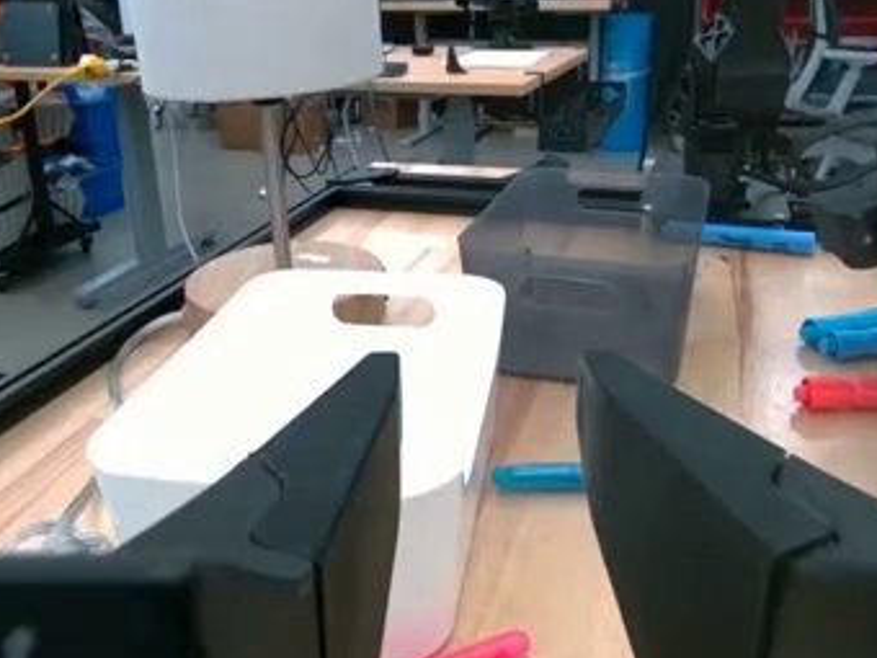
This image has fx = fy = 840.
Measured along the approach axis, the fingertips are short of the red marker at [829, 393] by 30.7 cm.
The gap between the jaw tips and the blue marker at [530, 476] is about 30.7 cm.
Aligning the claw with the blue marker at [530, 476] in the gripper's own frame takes 4.2 cm right and 18.3 cm down.
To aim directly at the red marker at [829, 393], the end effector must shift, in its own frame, down.
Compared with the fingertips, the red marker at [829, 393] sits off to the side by 21.4 cm right.
